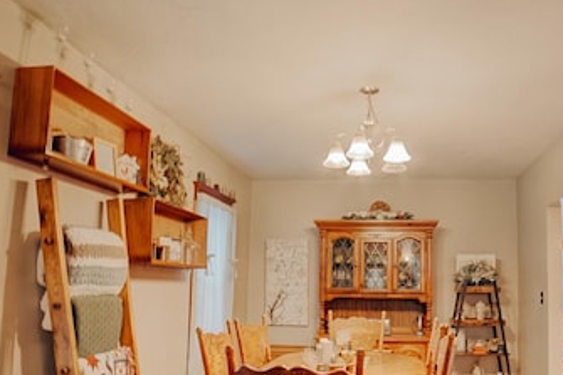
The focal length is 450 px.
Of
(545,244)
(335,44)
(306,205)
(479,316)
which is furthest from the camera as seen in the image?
(306,205)

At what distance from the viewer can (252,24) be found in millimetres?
2321

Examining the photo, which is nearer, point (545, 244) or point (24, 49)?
point (24, 49)

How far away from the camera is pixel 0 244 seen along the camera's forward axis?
2215 mm

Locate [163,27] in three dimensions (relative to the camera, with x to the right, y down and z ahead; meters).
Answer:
(-0.53, -0.74, 2.46)

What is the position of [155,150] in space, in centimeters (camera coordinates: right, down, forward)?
(-82, -22, 340)

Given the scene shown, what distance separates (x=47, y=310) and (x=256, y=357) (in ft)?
4.27

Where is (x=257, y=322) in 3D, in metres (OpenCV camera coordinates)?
(-0.25, 1.60, 5.25)

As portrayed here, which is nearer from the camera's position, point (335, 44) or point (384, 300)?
point (335, 44)

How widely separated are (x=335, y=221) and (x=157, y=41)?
278 centimetres

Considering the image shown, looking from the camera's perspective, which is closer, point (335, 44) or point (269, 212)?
point (335, 44)

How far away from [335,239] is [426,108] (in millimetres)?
2172

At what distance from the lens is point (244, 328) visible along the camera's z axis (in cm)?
299

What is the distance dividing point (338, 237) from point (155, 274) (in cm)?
214

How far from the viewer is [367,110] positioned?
10.5 ft

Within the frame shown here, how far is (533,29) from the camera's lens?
6.83ft

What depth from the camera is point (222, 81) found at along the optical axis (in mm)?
2990

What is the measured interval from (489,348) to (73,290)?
3890 mm

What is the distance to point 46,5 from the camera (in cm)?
241

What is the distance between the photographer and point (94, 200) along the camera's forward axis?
284 centimetres

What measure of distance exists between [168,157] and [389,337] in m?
2.77

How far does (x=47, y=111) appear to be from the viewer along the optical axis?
222cm

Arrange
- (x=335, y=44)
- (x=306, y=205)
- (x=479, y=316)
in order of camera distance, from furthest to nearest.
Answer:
(x=306, y=205) > (x=479, y=316) > (x=335, y=44)
